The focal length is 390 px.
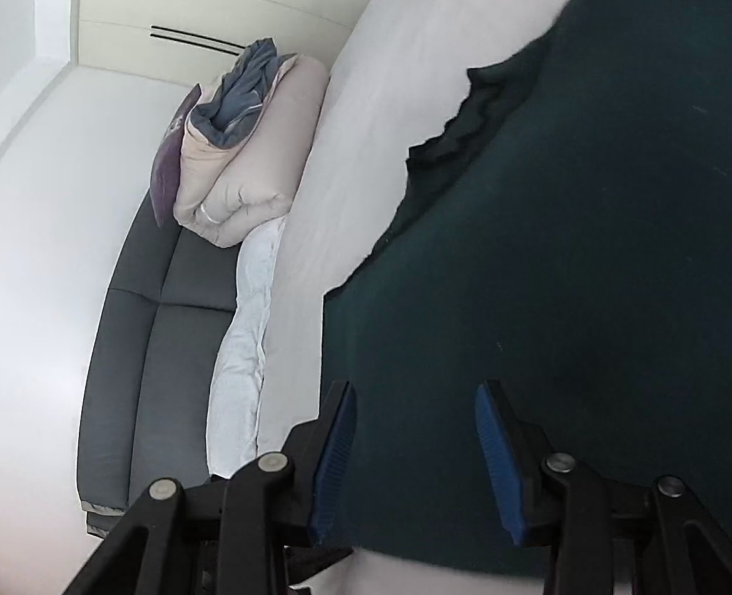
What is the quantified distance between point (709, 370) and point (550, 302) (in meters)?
0.071

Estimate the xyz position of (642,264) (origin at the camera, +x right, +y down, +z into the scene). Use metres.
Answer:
(0.089, -0.010, 0.101)

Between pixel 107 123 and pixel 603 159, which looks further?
pixel 107 123

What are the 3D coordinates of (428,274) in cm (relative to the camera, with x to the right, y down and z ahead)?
(3.7, -1.4, 22.9)

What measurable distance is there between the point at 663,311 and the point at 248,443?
103.9 cm

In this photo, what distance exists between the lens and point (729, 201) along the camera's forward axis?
7.1 cm

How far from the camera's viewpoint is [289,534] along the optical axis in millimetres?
66

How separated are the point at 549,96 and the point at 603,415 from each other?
0.150 meters

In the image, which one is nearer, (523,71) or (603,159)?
(603,159)

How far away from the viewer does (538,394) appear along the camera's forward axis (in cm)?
13.5

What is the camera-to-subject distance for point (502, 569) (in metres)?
0.125

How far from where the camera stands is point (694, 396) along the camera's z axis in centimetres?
7.7

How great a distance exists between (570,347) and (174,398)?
1510 mm

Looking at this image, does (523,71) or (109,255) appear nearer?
(523,71)

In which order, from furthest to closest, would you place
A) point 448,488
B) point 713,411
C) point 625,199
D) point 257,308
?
point 257,308 > point 448,488 > point 625,199 > point 713,411

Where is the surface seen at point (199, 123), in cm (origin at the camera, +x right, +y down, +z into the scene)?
(-53.2, -52.8, 102.7)

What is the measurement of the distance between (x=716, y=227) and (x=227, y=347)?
1258 millimetres

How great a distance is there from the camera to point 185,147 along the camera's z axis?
3.552ft

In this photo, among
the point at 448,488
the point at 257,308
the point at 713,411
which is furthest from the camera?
the point at 257,308

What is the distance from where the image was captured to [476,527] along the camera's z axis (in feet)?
0.481

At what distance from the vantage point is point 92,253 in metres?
1.546

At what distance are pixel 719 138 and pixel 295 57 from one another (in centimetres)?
138.8

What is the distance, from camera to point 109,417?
1224 mm
